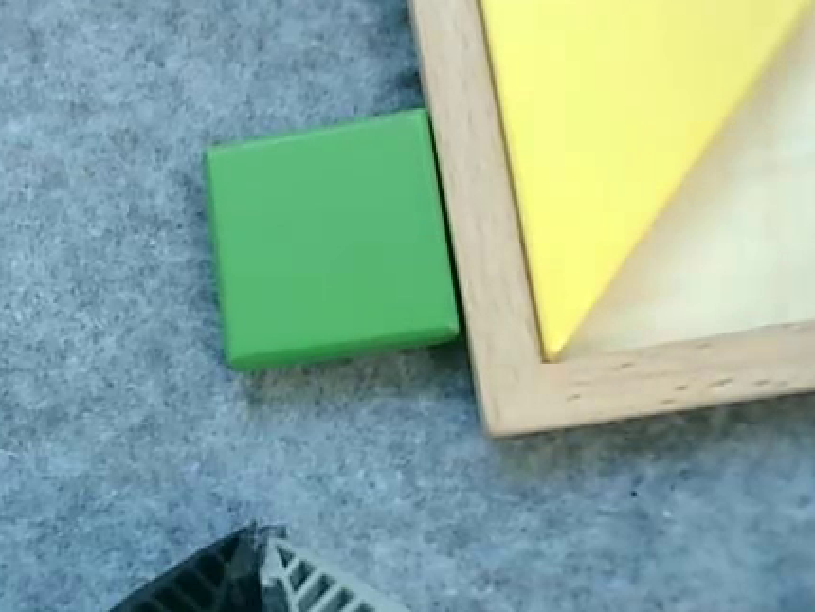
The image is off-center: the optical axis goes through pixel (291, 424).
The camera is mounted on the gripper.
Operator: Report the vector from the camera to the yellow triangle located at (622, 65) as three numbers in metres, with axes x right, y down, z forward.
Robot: 0.046, -0.051, 0.121
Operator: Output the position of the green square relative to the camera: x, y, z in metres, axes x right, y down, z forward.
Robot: 0.005, -0.030, 0.124
